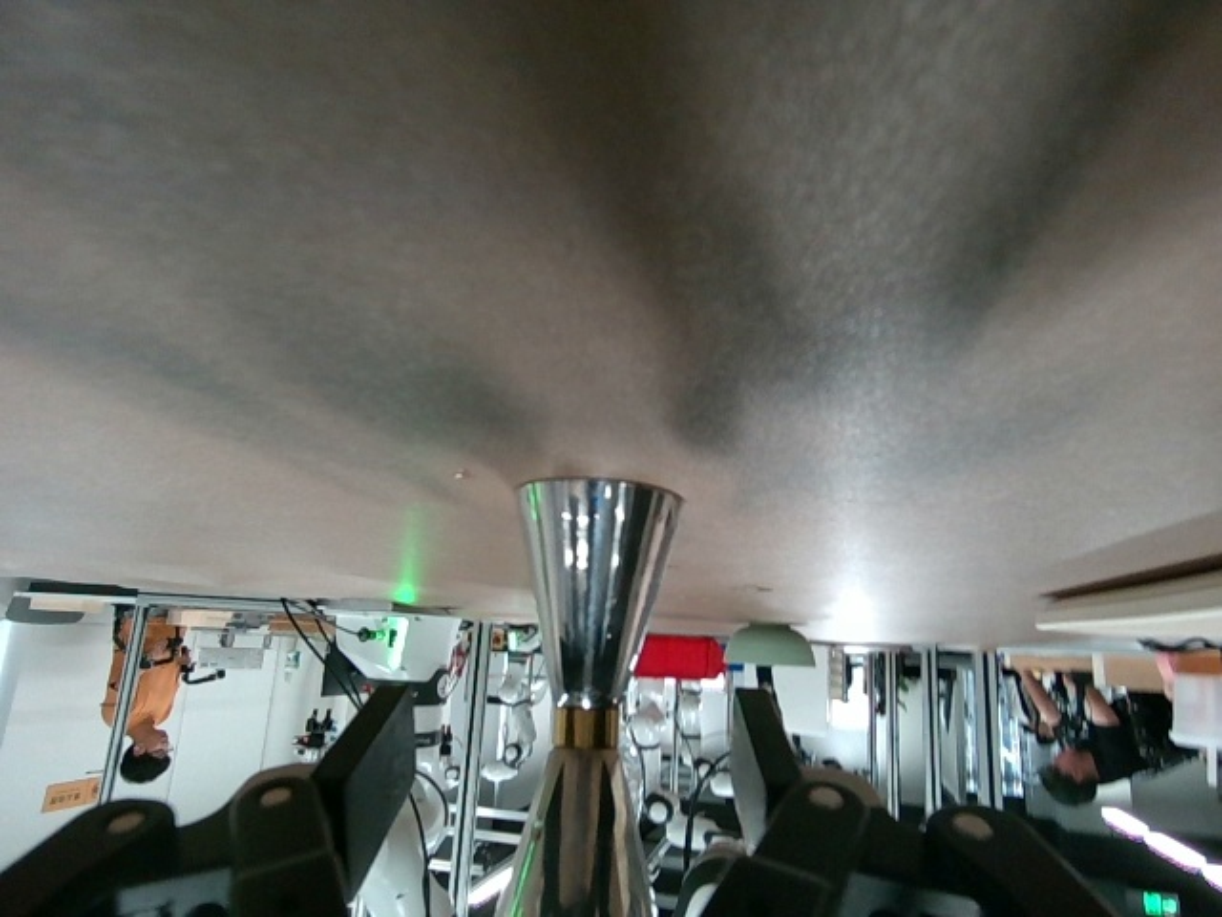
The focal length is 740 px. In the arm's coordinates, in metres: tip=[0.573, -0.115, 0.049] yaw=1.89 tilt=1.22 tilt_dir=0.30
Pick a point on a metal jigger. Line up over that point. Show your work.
Metal jigger: at (598, 574)
Where the gripper would land: (570, 746)
Offset right in the picture ≈ 0.005 m
Offset up in the picture ≈ 0.016 m
Picture right, in the arm's axes = (cos(yaw), sin(yaw)) = (cos(1.89), sin(1.89)) = (-0.314, 0.949)
Picture up, in the arm's axes = (-sin(yaw), cos(yaw)) = (-0.949, -0.314)
Move = offset right × picture right + offset up × picture up = 0.005 × (-0.314, 0.949) + 0.016 × (-0.949, -0.314) = (-0.017, 0.000) m
Goal = tip + move = (0.573, -0.115) + (-0.017, 0.000) = (0.556, -0.115) m
Distance to move = √((-0.017)² + 0.000²) = 0.017 m
Lined up already (within 0.02 m)? 0.017 < 0.02, so yes
